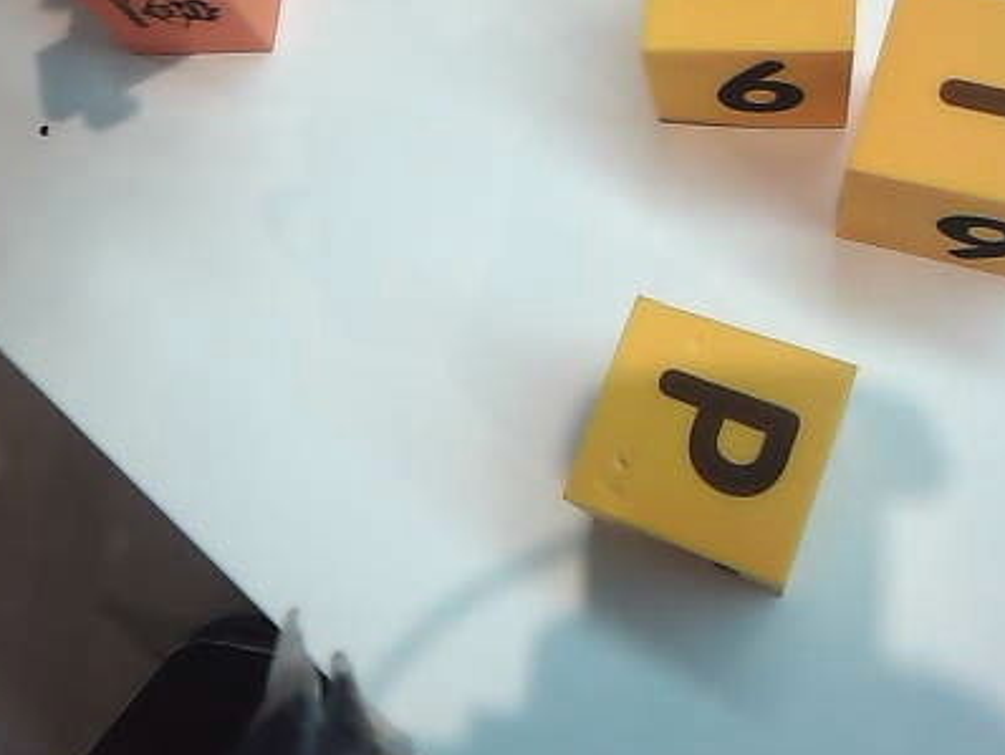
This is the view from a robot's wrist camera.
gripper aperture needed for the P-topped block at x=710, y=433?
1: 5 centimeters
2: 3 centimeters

1

